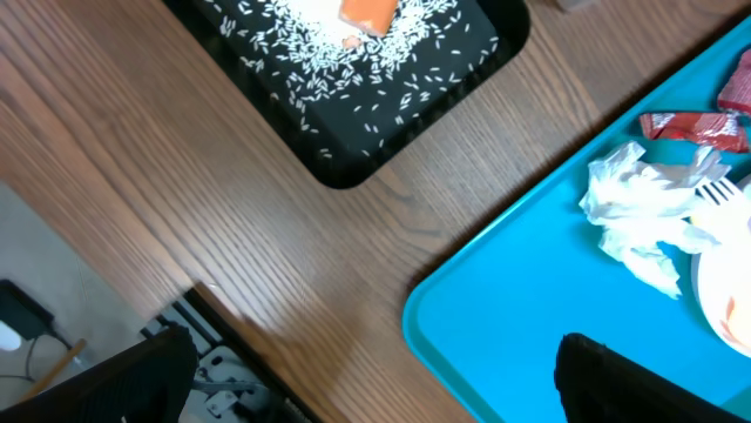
Input: Check whether the black tray seen at <343, 172> sits less than 100 mm away from the jaw tips.
Output: no
Input: In the image from the wrist camera, what shift lines the gripper up on the small red wrapper seen at <712, 129>, in millimeters?
Output: right by 259 mm, then up by 1 mm
Input: Determine the axial distance between the fingertips and the small red wrapper seen at <712, 129>. Measure in millimeters.
Output: approximately 219 mm
